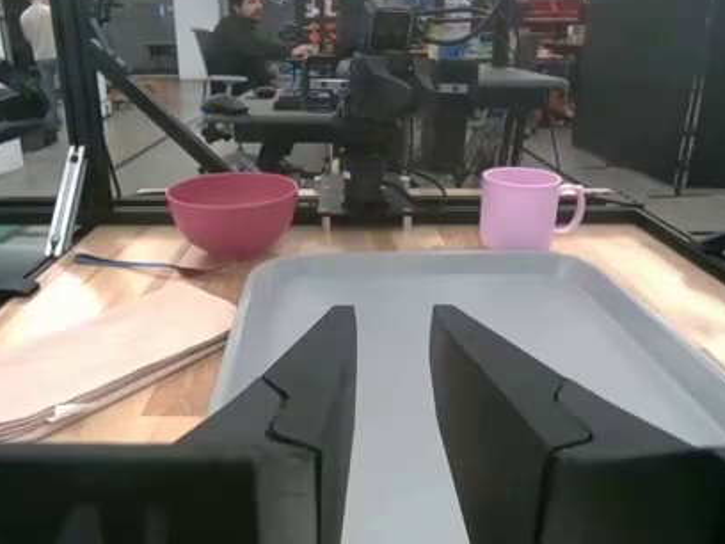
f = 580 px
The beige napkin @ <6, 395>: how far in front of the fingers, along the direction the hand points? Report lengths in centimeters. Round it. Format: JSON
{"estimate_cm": 24}
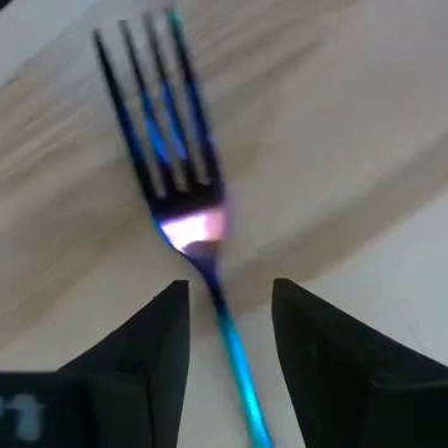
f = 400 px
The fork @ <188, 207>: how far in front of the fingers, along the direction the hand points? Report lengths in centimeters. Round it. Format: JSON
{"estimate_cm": 2}
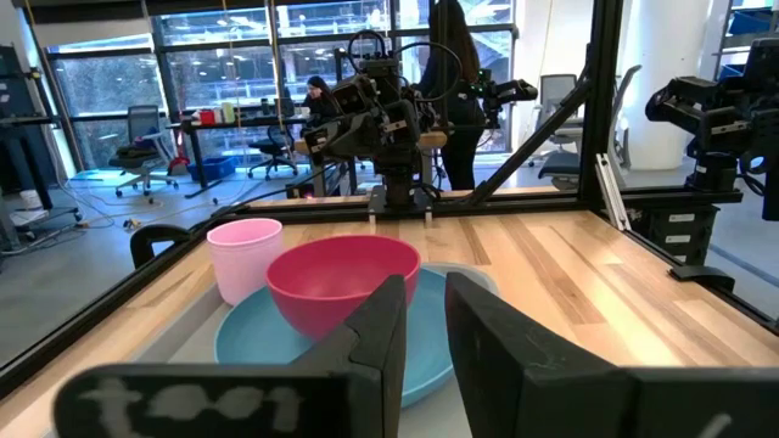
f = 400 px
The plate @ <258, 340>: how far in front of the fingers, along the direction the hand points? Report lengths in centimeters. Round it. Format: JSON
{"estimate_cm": 24}
